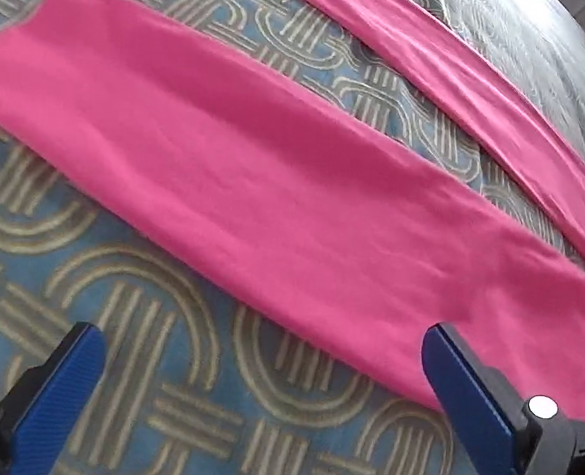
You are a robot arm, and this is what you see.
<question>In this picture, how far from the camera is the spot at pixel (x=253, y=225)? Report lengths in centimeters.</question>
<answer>15 centimeters</answer>
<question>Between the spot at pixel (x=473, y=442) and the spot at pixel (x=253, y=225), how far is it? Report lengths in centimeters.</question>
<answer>11 centimeters</answer>
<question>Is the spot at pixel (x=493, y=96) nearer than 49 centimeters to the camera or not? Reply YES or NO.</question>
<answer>YES</answer>
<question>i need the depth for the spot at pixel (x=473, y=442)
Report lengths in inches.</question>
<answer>3 inches</answer>
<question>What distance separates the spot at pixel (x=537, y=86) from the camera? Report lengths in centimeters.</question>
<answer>42 centimeters</answer>
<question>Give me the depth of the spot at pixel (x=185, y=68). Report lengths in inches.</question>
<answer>6 inches</answer>
